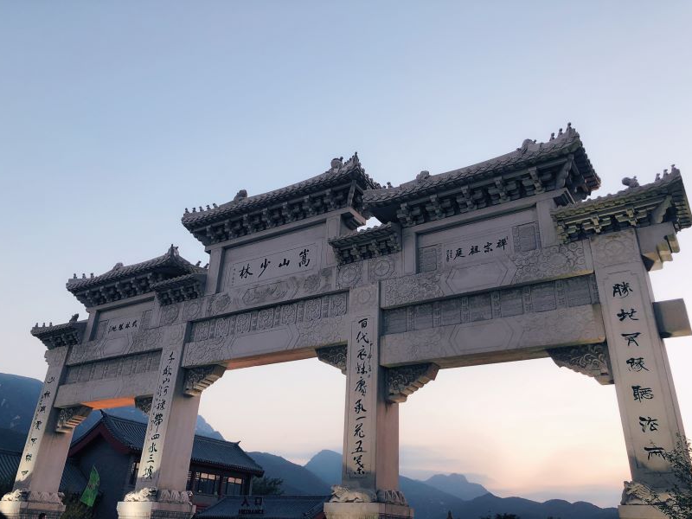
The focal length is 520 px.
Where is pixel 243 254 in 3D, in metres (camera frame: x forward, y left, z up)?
(14.49, 2.84, 0.13)

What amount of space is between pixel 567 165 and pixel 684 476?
565 centimetres

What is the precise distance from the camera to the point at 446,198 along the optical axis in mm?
11436

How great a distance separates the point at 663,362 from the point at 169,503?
1087 centimetres

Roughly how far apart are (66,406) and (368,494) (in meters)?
10.8

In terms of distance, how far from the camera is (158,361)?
14471mm

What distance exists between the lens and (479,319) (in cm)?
1037

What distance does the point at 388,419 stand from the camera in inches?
423

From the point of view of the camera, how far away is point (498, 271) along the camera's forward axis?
34.2 feet

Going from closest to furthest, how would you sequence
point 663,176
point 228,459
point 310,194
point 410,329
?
point 663,176
point 410,329
point 310,194
point 228,459

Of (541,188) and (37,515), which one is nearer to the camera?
(541,188)

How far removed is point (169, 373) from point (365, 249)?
20.3 ft

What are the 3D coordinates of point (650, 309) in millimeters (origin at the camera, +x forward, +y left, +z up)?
(8881, -5104, -835)

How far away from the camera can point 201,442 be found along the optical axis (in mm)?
28600

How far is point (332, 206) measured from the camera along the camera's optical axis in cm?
1313

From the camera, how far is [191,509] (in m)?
13.0

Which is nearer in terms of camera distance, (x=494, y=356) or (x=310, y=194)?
(x=494, y=356)

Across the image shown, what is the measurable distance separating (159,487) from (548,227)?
10.6 metres

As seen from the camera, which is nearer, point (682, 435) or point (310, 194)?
point (682, 435)

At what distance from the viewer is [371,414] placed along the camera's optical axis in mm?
10383

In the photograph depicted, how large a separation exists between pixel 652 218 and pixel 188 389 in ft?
36.8

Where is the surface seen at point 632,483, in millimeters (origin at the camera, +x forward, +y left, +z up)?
(7843, -4252, -3330)

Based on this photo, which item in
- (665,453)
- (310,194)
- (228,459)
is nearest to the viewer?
(665,453)
